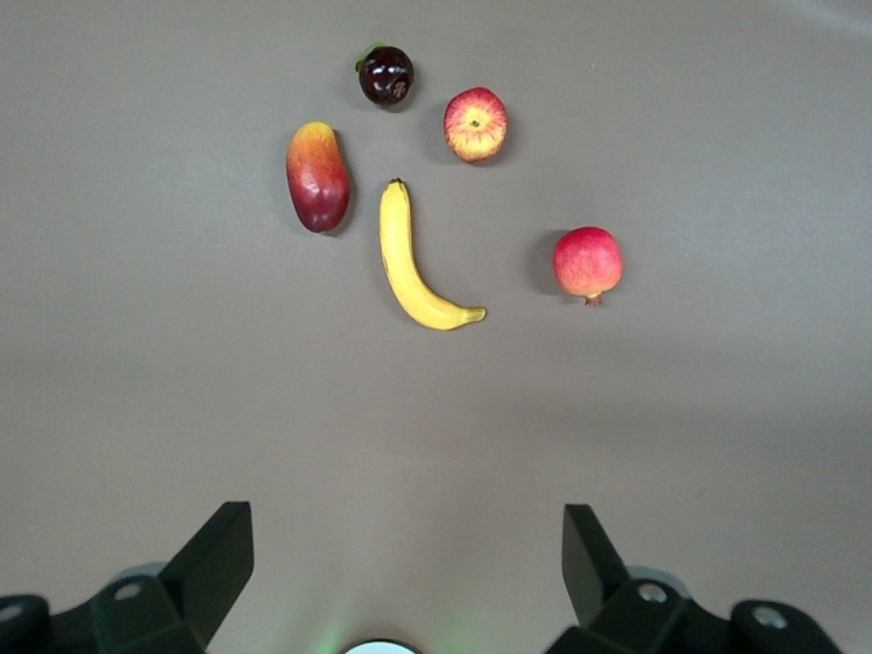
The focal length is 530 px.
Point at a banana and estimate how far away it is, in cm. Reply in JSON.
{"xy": [431, 309], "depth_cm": 61.8}
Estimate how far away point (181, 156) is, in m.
0.632
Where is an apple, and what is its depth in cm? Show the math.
Location: (477, 119)
Edges: (460, 93), (491, 155)
Span in pixels = √((491 - 460)² + (155 - 93)²) = 69 px
Actual span ≈ 7.2 cm
Depth = focal length × actual span / span in pixels = 530 × 7.2 / 69 = 55.3 cm
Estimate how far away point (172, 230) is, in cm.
64.6
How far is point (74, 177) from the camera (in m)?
0.639
